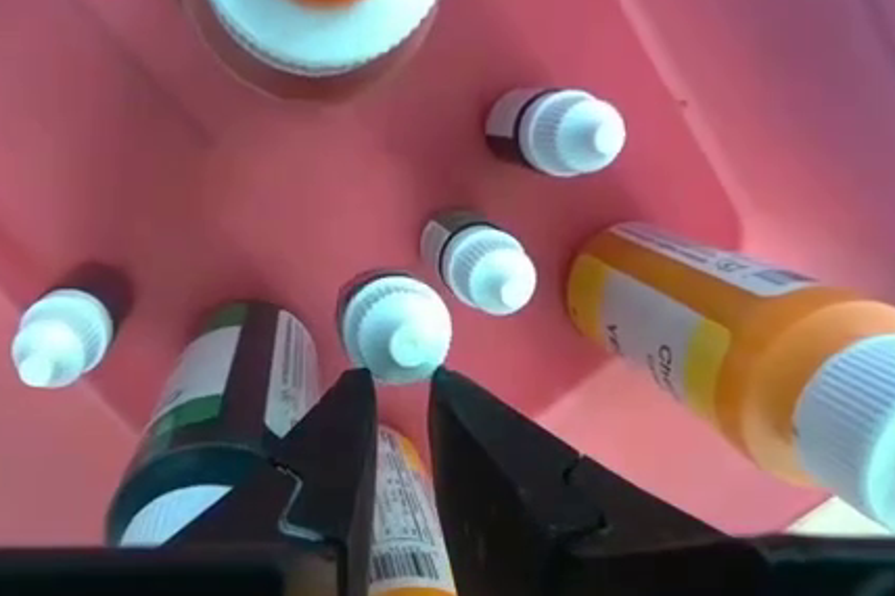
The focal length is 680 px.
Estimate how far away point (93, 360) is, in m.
0.140
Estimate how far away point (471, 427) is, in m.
0.087
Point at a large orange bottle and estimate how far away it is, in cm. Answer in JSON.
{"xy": [862, 410], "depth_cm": 9.6}
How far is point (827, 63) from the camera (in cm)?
16.5
